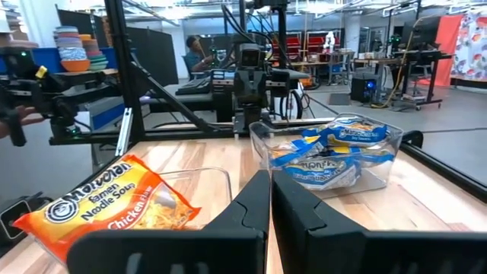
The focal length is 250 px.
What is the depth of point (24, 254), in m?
0.332
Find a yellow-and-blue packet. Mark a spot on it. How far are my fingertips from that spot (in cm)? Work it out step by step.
Where the fingertips would meet: at (271, 179), depth ≈ 10.9 cm
Yellow-and-blue packet: at (330, 172), depth ≈ 42.1 cm
Forward = object depth − fingertip depth = 42.1 − 10.9 = 31.2 cm
Right of the fingertips ≈ 13.2 cm
Down from the fingertips ≈ 4.2 cm
Total distance = √(forward² + right² + down²) = √(31.2² + 13.2² + 4.2²) = 34.1 cm
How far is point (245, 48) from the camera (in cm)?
56.8
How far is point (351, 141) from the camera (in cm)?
44.8
